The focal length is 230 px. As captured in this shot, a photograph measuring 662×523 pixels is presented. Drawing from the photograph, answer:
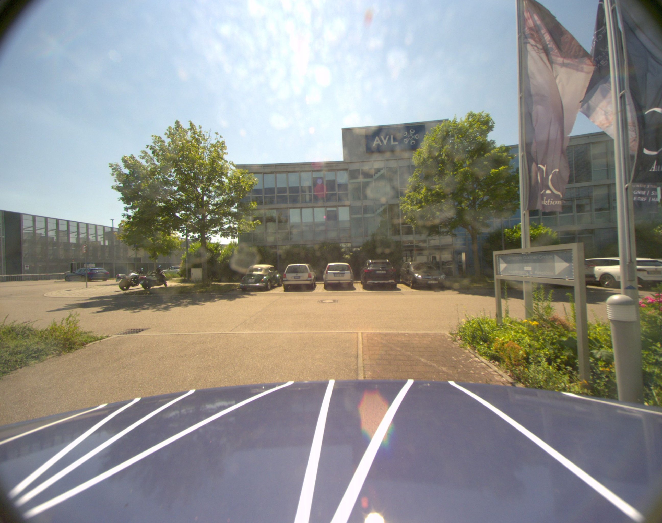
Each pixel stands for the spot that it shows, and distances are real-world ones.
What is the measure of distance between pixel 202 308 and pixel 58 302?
778 centimetres

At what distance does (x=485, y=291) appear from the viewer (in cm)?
1167

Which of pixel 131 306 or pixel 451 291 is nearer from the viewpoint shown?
pixel 131 306

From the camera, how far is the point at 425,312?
7.79 m

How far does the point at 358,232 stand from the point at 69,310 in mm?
21658

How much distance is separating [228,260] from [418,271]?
1453 cm

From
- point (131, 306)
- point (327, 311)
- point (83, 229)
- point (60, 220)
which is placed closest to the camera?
point (327, 311)

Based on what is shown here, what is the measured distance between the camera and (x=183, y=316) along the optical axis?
7.70 m

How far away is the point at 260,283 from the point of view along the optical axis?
1241 centimetres

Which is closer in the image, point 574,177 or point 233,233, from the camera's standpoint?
point 574,177

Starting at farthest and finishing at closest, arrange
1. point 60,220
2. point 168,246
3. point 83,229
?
point 83,229, point 60,220, point 168,246

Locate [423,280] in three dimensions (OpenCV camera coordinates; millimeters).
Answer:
(4706, 844, 11939)

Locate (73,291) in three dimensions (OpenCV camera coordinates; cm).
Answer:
(-1666, 178, 1495)

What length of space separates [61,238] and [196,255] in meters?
33.9

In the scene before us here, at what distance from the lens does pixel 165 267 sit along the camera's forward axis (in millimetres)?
36069

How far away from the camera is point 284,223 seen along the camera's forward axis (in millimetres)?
27511

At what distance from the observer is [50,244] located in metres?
33.4

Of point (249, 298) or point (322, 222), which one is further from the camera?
point (322, 222)

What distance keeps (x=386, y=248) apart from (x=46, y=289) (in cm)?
2555

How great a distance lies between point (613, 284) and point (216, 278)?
2540cm

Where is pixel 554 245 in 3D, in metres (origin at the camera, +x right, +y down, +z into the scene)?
(15.96, -1.37, 16.71)

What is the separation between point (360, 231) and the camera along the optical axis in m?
26.1

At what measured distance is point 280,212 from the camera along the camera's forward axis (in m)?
24.0
